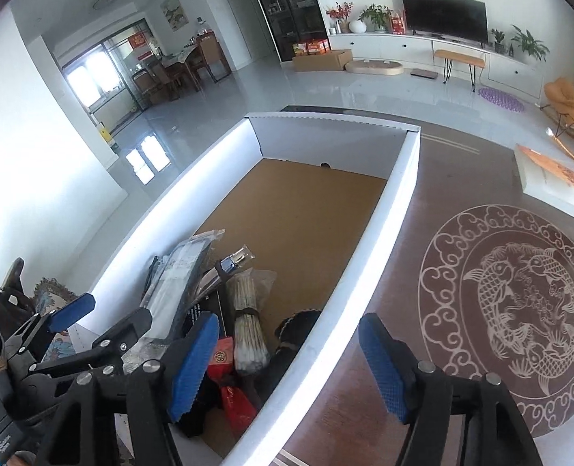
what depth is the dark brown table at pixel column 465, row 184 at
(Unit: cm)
About 30.6 centimetres
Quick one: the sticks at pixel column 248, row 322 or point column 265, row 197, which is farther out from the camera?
Point column 265, row 197
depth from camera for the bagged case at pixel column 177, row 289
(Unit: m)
About 0.274 metres
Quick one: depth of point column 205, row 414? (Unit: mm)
About 209 millimetres
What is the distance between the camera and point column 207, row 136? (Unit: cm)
About 219.0 centimetres
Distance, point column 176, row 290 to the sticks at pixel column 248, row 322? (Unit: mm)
About 97 millimetres
